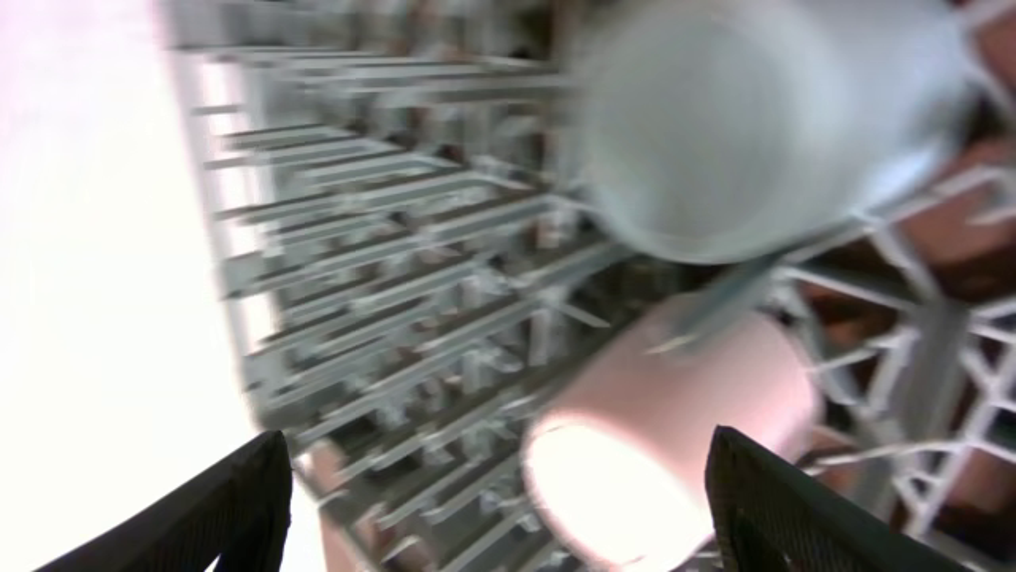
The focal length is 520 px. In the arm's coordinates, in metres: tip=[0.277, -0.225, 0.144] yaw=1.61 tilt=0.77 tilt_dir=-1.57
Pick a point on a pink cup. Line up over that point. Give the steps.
Pink cup: pixel (615, 447)
Spot straight below the gripper: (763, 278)
Offset right in the image ~ -0.005 m
Offset up in the image ~ -0.028 m
Image right, in the arm's axes = (cos(yaw), sin(yaw)) = (cos(1.61), sin(1.61)) = (-0.039, 0.999)
Image up, in the arm's axes = (-sin(yaw), cos(yaw)) = (-0.999, -0.039)
Move = offset right * image right + offset up * image up = -0.005 * (-0.039, 0.999) + (-0.028) * (-0.999, -0.039) = (0.028, -0.004) m
New position = tip + move = (0.277, -0.225) + (0.028, -0.004) = (0.305, -0.229) m
Distance to move = sqrt(0.028**2 + (-0.004)**2) = 0.028 m
Already lined up (within 0.02 m)? 0.028 >= 0.02, so no
